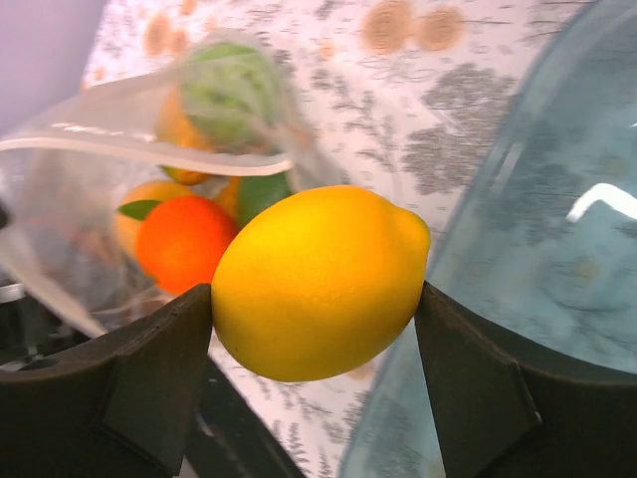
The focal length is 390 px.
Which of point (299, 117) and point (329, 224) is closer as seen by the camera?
point (329, 224)

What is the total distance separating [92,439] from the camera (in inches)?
2.65

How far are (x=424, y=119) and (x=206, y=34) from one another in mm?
252

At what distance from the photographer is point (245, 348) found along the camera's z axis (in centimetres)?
12.8

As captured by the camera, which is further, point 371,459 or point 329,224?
point 371,459

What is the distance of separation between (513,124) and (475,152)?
27 millimetres

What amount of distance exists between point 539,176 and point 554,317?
0.09 meters

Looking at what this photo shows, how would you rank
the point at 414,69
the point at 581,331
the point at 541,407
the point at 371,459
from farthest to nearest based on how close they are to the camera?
1. the point at 371,459
2. the point at 414,69
3. the point at 581,331
4. the point at 541,407

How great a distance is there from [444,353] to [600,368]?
45 mm

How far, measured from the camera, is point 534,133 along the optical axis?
238 millimetres

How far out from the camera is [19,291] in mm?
339

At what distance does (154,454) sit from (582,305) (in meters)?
0.24

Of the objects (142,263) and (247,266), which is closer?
(247,266)

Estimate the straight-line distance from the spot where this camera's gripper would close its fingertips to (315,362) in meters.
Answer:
0.03

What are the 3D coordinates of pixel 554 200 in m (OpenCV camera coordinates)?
(0.142, -0.026, 0.233)

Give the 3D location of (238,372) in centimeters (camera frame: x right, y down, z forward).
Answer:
(-7.8, 12.5, 37.6)

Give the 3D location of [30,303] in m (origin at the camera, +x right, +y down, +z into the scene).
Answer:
(-0.253, 0.052, 0.339)

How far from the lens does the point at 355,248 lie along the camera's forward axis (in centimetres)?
11.7

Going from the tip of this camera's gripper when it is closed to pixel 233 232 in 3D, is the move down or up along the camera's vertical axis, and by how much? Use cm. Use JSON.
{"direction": "up", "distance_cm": 2.7}

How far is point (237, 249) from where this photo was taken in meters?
0.13

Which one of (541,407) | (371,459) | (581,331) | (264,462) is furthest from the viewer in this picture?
(264,462)

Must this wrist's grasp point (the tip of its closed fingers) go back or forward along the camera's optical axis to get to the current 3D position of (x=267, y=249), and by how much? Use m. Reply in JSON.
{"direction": "back", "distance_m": 0.029}

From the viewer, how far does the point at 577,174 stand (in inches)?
8.93

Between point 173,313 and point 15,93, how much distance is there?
1.907ft

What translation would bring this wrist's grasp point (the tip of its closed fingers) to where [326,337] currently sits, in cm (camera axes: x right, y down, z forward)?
(0.4, 0.9, -3.0)

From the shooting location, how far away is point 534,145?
238 millimetres

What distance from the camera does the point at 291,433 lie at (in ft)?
1.13
